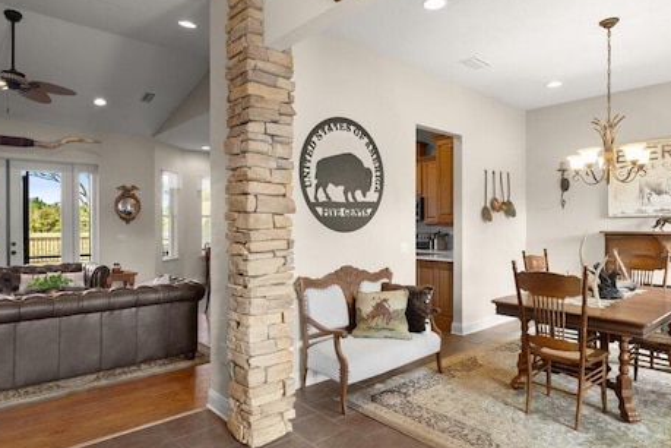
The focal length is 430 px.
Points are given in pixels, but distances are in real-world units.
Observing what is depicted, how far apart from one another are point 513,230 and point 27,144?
289 inches

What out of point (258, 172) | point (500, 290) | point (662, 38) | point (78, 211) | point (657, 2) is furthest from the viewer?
point (78, 211)

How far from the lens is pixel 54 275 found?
528 centimetres

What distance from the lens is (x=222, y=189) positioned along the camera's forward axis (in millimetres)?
3028

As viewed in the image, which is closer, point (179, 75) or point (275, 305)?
point (275, 305)

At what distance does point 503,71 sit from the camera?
465 centimetres

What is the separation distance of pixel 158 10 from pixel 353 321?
322 cm

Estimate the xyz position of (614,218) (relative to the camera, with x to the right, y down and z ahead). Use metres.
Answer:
(3.52, -0.07, 5.43)

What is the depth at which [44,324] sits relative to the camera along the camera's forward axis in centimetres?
347

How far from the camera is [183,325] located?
4141 mm

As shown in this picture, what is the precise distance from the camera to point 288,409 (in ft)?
9.08

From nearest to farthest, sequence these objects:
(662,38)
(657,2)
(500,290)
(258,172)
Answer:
(258,172), (657,2), (662,38), (500,290)

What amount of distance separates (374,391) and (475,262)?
101 inches

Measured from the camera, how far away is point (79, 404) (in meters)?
3.16

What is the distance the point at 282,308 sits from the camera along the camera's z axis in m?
2.78

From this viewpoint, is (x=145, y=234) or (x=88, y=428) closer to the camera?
(x=88, y=428)

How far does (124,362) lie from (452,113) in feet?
14.1

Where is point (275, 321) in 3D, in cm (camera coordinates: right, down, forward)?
(-38, 62, 274)

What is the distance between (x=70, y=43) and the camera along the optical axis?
4.87 m

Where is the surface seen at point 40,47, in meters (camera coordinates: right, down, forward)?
(-3.39, -2.02, 4.85)

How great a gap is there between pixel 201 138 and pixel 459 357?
216 inches

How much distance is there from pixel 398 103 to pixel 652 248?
11.5 ft

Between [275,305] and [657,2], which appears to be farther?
[657,2]
